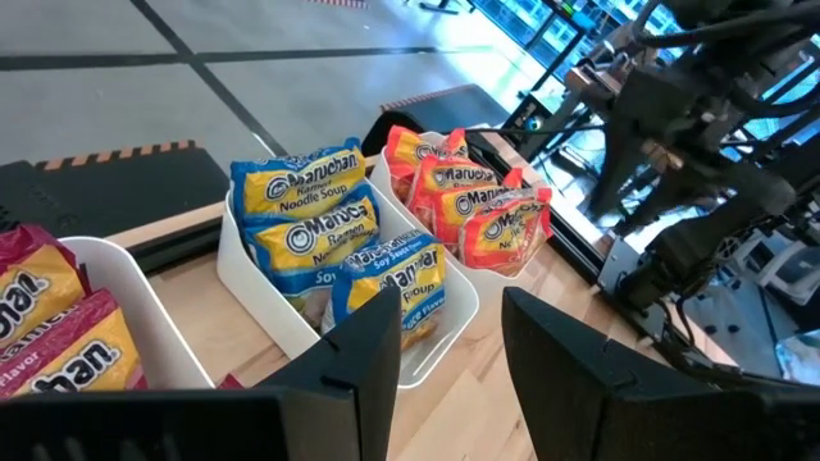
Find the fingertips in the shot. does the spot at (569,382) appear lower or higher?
Lower
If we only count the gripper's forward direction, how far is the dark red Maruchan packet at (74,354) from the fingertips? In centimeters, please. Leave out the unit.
6
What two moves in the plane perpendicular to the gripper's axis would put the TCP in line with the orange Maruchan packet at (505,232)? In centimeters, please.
8 right / 8 down
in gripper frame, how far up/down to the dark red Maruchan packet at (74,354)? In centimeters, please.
6 down
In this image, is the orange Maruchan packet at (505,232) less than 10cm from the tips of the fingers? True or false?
False
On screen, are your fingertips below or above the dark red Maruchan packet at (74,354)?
Above
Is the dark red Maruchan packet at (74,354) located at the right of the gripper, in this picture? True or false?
False
